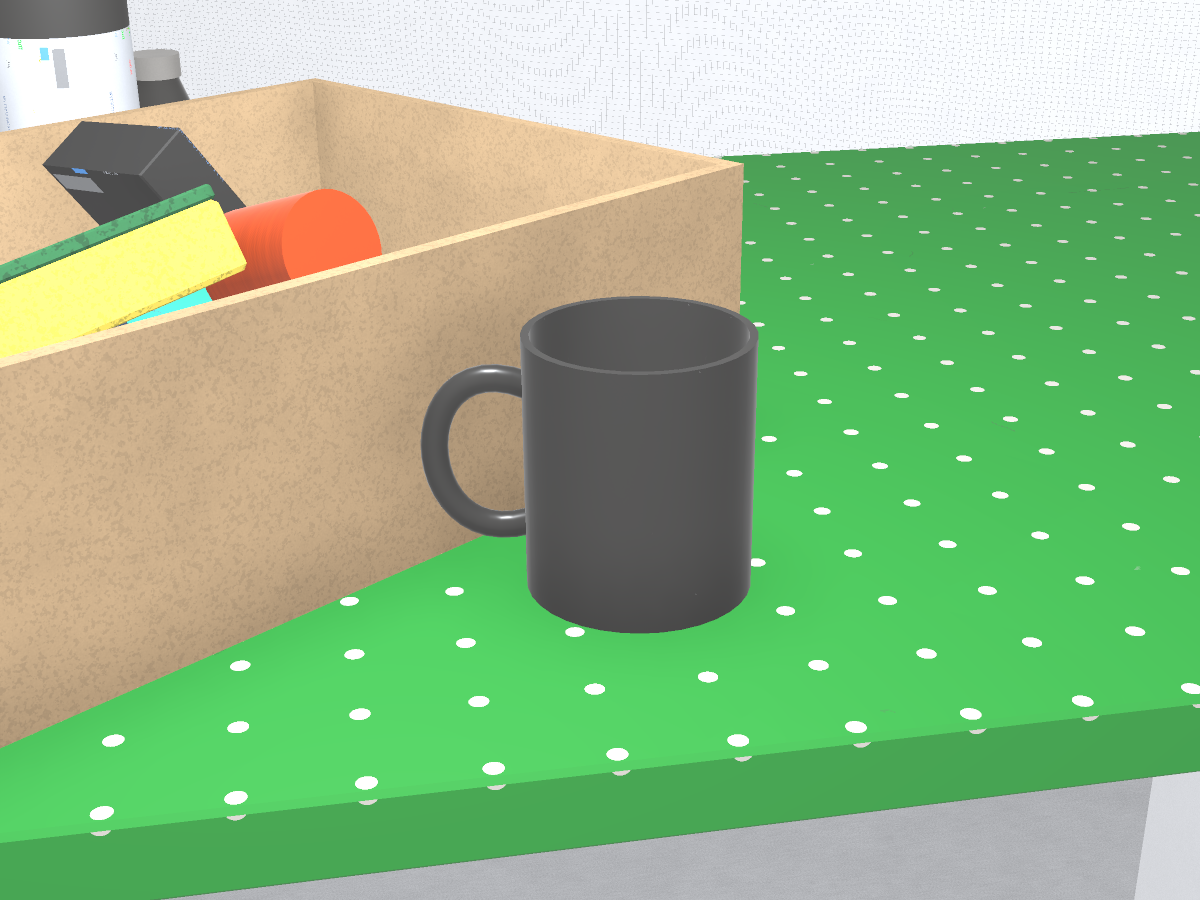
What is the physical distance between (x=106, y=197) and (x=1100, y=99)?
3274 mm

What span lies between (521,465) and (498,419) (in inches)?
1.01

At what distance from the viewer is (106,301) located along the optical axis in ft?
1.92

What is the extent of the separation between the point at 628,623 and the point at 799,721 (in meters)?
0.08

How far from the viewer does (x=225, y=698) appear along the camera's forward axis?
523 mm

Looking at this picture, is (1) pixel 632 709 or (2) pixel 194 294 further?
(2) pixel 194 294

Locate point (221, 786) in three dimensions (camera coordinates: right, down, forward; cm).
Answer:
(-11.2, 10.0, 47.9)

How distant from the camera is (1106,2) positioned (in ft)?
11.64

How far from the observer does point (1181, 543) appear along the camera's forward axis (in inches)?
24.42

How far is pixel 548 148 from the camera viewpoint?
757 millimetres

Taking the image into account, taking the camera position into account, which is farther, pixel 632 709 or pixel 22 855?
pixel 632 709

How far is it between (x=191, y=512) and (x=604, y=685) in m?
0.15

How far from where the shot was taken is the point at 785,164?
3.927 ft

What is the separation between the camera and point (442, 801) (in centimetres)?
48.0

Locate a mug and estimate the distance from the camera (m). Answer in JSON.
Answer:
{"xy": [623, 460], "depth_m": 0.534}

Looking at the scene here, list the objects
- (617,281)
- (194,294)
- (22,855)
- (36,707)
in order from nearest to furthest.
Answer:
(22,855) < (36,707) < (617,281) < (194,294)

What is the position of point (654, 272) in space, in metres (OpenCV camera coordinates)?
(0.022, -0.073, 0.664)

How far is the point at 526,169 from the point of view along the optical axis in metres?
0.77
